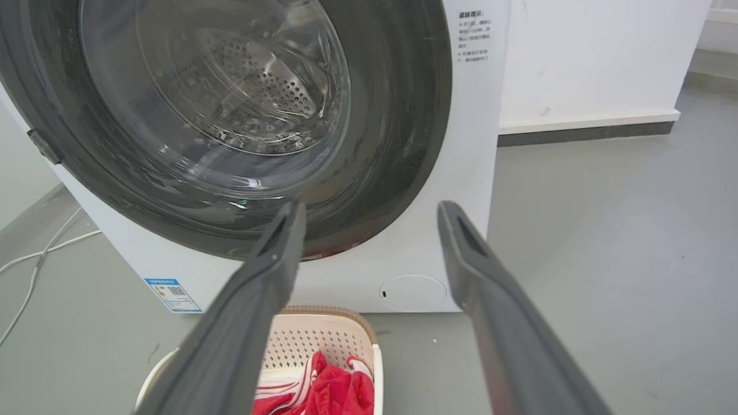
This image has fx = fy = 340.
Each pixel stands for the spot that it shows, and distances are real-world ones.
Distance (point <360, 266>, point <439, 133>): 12 inches.
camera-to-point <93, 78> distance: 15 inches.
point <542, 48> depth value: 34 inches.
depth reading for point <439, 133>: 13 inches.
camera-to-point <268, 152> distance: 19 inches.
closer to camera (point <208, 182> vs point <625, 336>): Point <208, 182>.
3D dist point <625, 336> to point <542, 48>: 27 inches.
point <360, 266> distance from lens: 22 inches.
